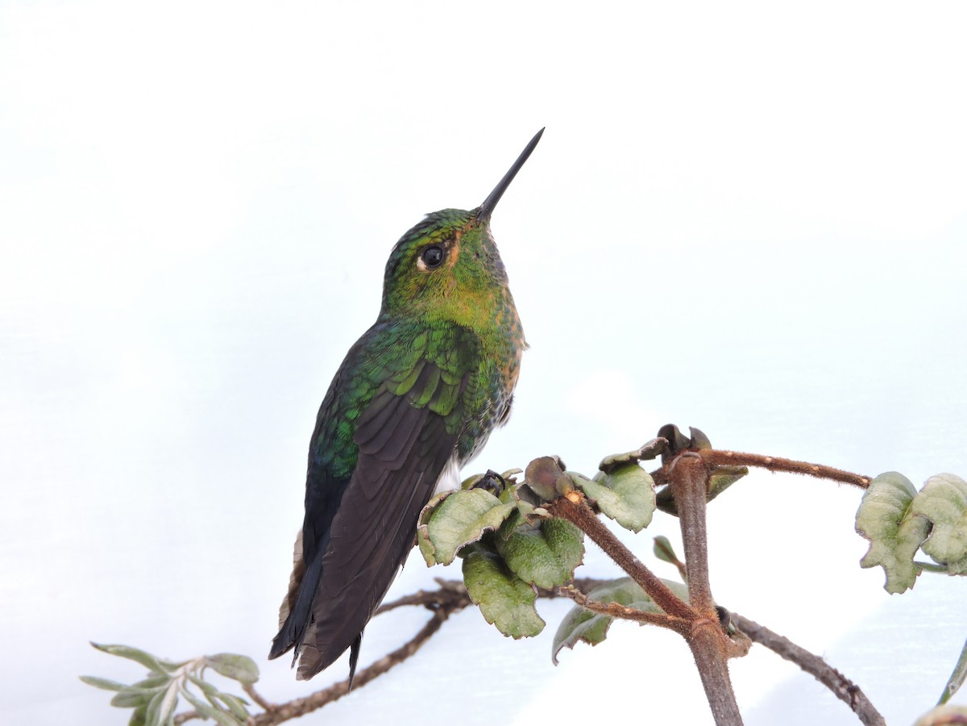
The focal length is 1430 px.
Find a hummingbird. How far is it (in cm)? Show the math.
Location: (400, 423)
Opposite edges: (300, 678), (540, 132)
Size in pixels = sqrt((540 - 300)^2 + (678 - 132)^2) = 596 px
Actual size: about 11.0 cm
Distance = focal length * actual size / size in pixels = 1430 * 11.0 / 596 = 26.4 cm
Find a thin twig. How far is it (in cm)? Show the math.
Location: (782, 466)
Opposite edges: (699, 451), (871, 480)
Size in pixels = sqrt((871 - 699)^2 + (480 - 451)^2) = 174 px
Actual size: about 2.7 cm
Distance = focal length * actual size / size in pixels = 1430 * 2.7 / 174 = 22.2 cm
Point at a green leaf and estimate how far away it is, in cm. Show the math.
Location: (601, 623)
Opposite edges: (551, 645), (673, 580)
Size in pixels = sqrt((673 - 551)^2 + (645 - 580)^2) = 138 px
Actual size: about 2.3 cm
Distance = focal length * actual size / size in pixels = 1430 * 2.3 / 138 = 23.8 cm
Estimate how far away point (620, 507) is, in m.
0.21
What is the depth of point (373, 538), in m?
0.24
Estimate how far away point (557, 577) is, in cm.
20.8
